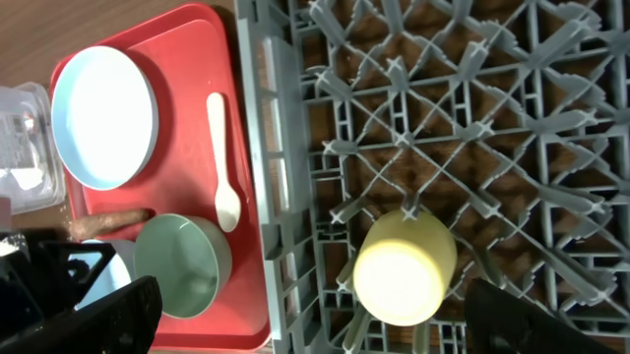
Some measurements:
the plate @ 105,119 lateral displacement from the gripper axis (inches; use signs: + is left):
11.1
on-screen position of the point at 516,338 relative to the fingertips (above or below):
below
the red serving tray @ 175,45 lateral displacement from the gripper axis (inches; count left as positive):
6.6
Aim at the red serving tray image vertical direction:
up
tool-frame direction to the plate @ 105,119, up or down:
down
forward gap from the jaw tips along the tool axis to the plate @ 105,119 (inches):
13.7
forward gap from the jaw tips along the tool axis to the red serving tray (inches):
13.5
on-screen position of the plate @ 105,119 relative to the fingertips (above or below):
above
